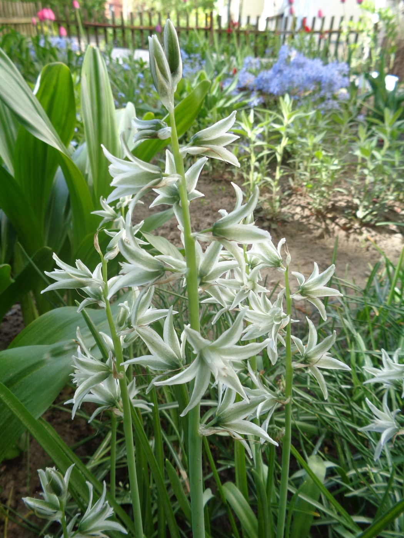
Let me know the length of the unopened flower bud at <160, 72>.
around 2.7 cm
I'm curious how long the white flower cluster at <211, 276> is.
around 15.9 cm
